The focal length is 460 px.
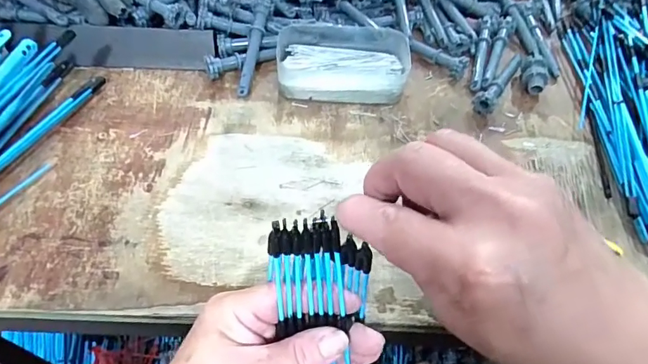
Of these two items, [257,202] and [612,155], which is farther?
[612,155]

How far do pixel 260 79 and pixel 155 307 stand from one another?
0.762 ft

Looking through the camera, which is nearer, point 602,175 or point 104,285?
point 104,285

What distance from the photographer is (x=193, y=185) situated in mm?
366

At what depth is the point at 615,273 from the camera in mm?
160

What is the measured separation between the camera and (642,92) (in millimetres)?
428

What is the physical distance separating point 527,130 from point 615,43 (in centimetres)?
15.3

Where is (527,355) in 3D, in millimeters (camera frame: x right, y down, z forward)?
(67, 58, 153)

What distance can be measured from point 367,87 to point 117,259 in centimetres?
24.9

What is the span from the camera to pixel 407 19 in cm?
48.3

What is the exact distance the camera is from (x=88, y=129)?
1.286ft

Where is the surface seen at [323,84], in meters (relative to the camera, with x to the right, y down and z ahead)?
(-0.001, -0.090, 0.421)

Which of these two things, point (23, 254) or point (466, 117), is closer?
point (23, 254)

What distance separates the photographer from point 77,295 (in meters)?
0.310

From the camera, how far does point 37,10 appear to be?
16.93 inches

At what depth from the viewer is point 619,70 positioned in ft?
1.477

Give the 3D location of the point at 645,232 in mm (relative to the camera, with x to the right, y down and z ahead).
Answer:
(250, 39, 357)

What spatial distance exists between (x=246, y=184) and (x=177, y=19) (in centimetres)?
18.2

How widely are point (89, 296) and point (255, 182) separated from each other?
0.467 feet

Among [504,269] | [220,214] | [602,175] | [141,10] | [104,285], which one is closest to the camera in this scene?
[504,269]

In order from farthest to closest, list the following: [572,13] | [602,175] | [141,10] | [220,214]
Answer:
[572,13] → [141,10] → [602,175] → [220,214]

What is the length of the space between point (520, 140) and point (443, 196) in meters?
0.288

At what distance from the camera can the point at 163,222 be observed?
1.131ft
